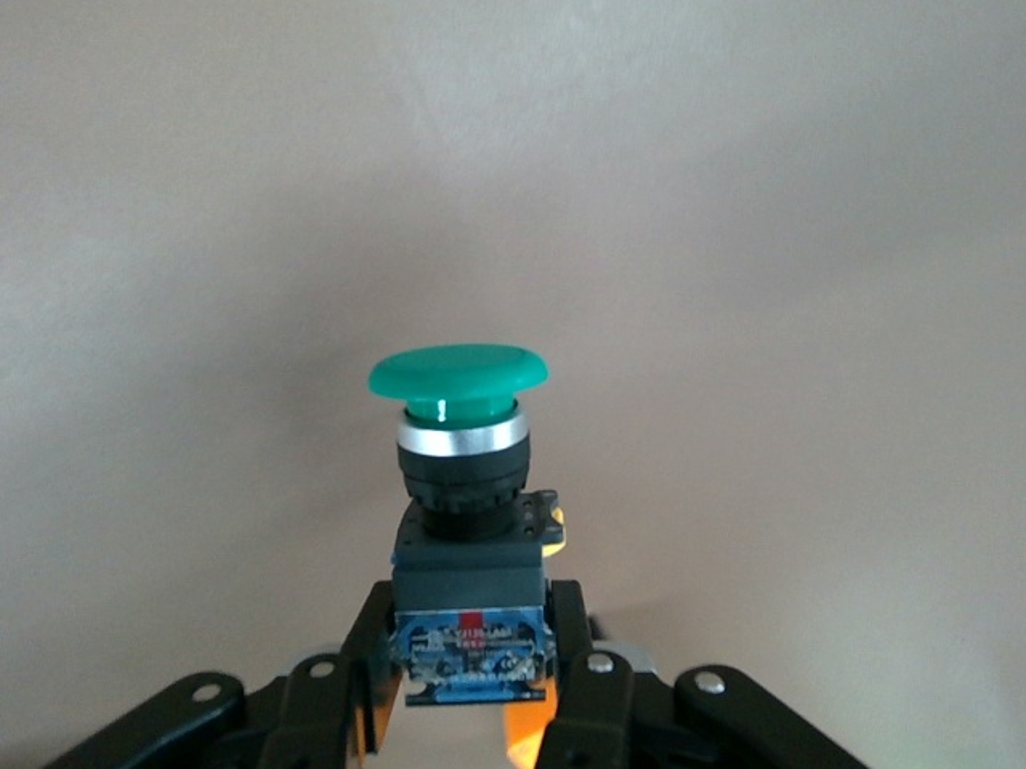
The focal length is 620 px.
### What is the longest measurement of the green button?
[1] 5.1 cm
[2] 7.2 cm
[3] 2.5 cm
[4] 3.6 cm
[4]

